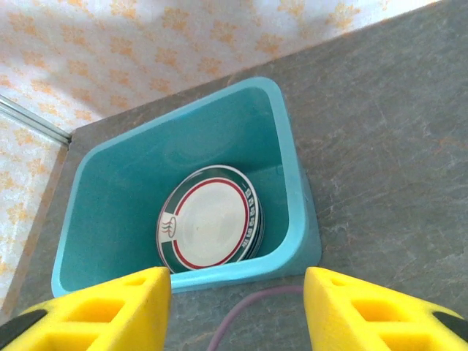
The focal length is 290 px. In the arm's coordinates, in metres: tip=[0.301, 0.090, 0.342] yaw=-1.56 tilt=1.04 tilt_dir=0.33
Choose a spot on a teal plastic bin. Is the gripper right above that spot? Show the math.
Teal plastic bin: pixel (238, 127)
Where the gripper would land: (363, 315)
Offset right in the picture ≈ -0.104 m
Offset up in the picture ≈ 0.235 m
Picture right, in the arm's axes = (cos(yaw), sin(yaw)) = (cos(-1.56), sin(-1.56)) = (0.011, -1.000)
Picture up, in the arm's axes = (-sin(yaw), cos(yaw)) = (1.000, 0.011)
Move = offset right · picture right + offset up · picture up = -0.104 · (0.011, -1.000) + 0.235 · (1.000, 0.011) = (0.234, 0.107) m
New position = tip + move = (0.301, 0.090) + (0.234, 0.107) = (0.535, 0.197) m
Distance to move = √(0.234² + 0.107²) = 0.257 m
Lined up (within 0.02 m)? 0.257 ≥ 0.02, so no
